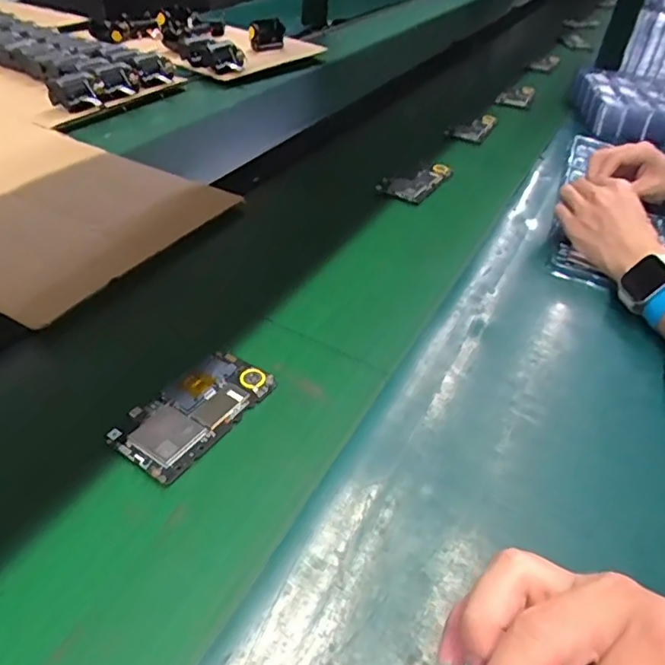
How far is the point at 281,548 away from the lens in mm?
339

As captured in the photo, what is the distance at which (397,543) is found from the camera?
1.175 feet

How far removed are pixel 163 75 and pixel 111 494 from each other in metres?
0.833

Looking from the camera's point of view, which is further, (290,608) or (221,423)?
(221,423)

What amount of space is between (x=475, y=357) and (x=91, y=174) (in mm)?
538

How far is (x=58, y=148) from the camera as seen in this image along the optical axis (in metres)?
0.781

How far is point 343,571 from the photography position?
1.110 ft

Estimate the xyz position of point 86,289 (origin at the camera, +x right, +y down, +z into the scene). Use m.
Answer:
(-0.233, -0.041, 0.523)

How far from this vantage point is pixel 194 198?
668 millimetres

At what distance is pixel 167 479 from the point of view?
0.381m

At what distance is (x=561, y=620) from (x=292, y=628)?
16.0 centimetres

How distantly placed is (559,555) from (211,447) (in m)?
0.252

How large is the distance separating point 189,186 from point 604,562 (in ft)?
1.926

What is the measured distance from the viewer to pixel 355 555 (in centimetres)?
34.7

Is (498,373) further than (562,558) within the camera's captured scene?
Yes

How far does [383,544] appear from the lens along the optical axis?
0.356m

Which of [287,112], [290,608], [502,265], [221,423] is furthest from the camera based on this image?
[287,112]

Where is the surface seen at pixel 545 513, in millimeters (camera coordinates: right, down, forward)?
(152, 129, 394)

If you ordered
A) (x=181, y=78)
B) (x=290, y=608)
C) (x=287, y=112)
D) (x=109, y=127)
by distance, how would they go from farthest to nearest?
(x=287, y=112)
(x=181, y=78)
(x=109, y=127)
(x=290, y=608)

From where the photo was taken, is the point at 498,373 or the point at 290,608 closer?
the point at 290,608

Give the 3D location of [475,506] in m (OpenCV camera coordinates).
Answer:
(0.100, 0.122, 0.386)

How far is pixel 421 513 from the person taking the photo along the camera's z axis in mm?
376

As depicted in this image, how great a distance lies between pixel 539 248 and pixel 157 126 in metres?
0.685
